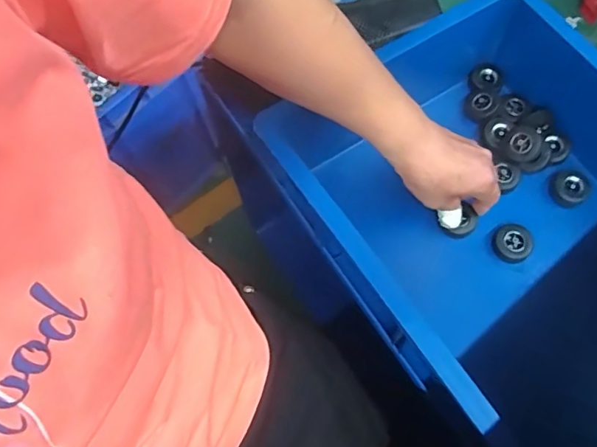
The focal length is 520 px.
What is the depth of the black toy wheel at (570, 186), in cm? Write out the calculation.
Endpoints: (549, 188), (591, 188)
True size ~ 4.3 cm
Size in pixels = 591 - 549 = 42 px
Distance from the camera = focal length * true size / size in pixels = 520 * 4.3 / 42 = 53.2 cm
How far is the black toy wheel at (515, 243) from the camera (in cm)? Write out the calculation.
Endpoints: (491, 243), (533, 243)
True size ~ 4.1 cm
Size in pixels = 533 - 491 = 42 px
Distance from the camera = focal length * true size / size in pixels = 520 * 4.1 / 42 = 50.8 cm
